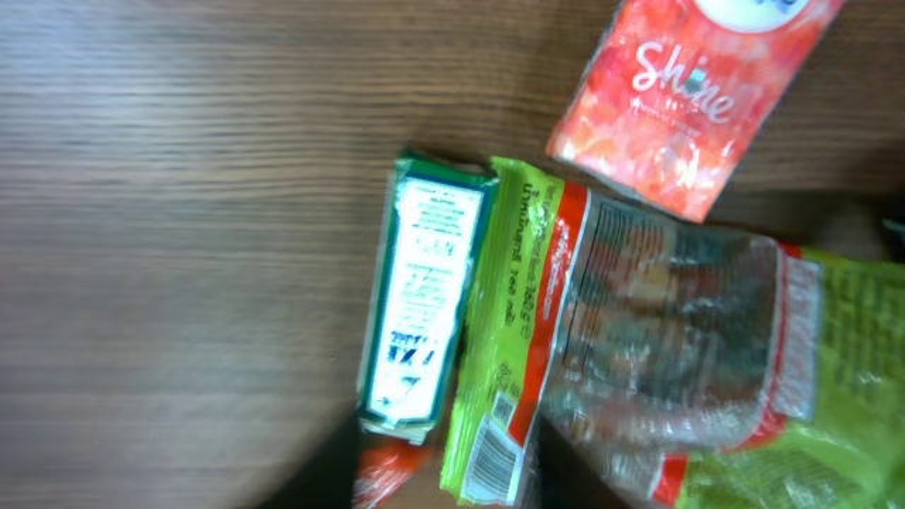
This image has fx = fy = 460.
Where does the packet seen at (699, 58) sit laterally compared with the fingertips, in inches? right: 2.7 inches
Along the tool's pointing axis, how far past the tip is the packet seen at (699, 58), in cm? 6.4 centimetres
